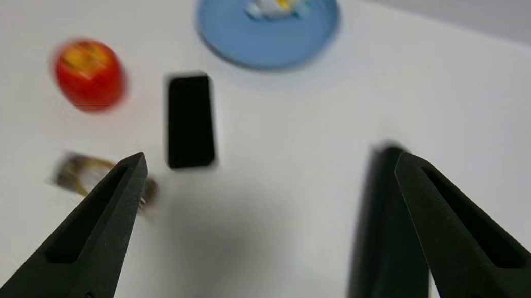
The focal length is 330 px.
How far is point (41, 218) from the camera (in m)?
0.35
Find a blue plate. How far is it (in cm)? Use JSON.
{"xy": [265, 44], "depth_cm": 44.7}
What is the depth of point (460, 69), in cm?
44.4
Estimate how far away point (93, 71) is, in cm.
35.9
